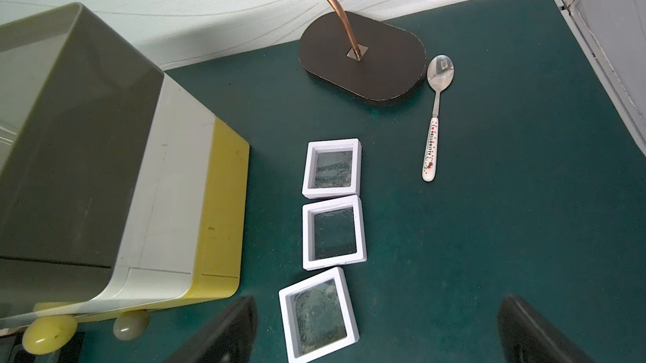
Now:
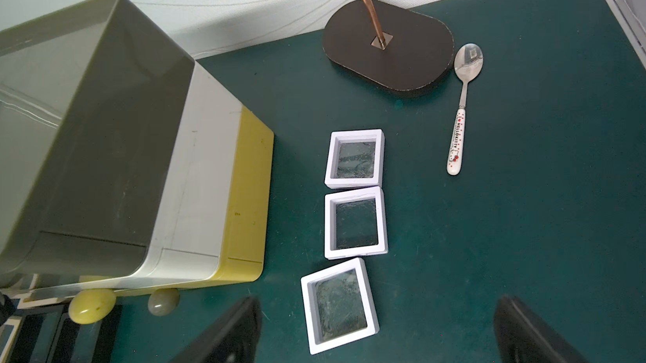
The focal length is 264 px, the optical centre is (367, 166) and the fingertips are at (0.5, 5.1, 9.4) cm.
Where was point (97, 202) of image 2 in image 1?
[55, 222]
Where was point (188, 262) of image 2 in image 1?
[158, 281]
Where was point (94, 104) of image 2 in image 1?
[54, 117]
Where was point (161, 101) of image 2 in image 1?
[127, 114]
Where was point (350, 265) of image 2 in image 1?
[329, 274]
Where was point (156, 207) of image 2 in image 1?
[121, 225]
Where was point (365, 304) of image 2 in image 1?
[345, 313]
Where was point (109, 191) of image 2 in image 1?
[70, 210]
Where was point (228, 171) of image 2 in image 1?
[201, 184]
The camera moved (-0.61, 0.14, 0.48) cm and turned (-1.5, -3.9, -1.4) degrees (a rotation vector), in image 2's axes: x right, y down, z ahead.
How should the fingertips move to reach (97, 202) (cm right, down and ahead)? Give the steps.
In image 1: (55, 222)
Lens distortion: small
Corrected for the turn = (55, 222) rotated by (1.5, 3.9, 1.4) degrees = (95, 204)
Disparity in x = 95 - 97 = -2 px, too small to triangulate
Depth ≈ 16.8 cm
Right of the camera = (x - centre x) * depth / focal length = (97 - 367) * 16.8 / 264 = -17.2 cm
Down from the camera = (y - centre y) * depth / focal length = (202 - 166) * 16.8 / 264 = 2.3 cm
Offset = (right, down, depth) - fingertips = (-17.2, 2.3, 16.8) - (0.5, 5.1, 9.4) = (-17.7, -2.8, 7.4) cm
If I closed now, would that point be between the fingertips? no
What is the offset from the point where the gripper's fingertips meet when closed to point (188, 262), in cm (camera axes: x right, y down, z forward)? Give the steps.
In image 1: (158, 281)
Lens distortion: small
Corrected for the turn = (158, 281) rotated by (1.5, 3.9, 1.4) degrees = (185, 263)
Disparity in x = 185 - 188 = -3 px, too small to triangulate
Depth ≈ 23.2 cm
Right of the camera ≈ -15.8 cm
Down from the camera ≈ 8.0 cm
Offset = (right, down, depth) - fingertips = (-15.8, 8.0, 23.2) - (0.5, 5.1, 9.4) = (-16.3, 2.9, 13.8) cm
If I closed now, would that point be between the fingertips? no
